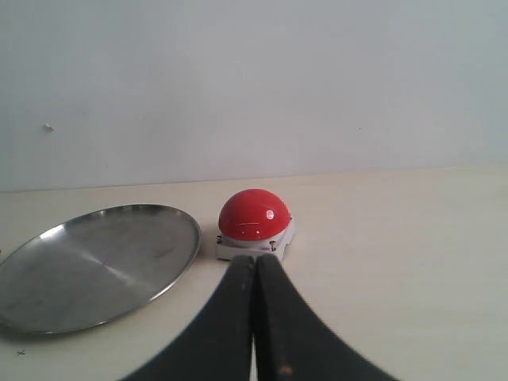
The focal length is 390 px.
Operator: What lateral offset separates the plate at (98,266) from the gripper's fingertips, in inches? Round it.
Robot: Left: 8 in.
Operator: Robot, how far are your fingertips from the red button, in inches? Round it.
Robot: 14 in.
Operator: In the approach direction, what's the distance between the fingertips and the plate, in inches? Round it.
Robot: 13 in.
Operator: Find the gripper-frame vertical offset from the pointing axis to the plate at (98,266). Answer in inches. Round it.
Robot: Down: 8 in.
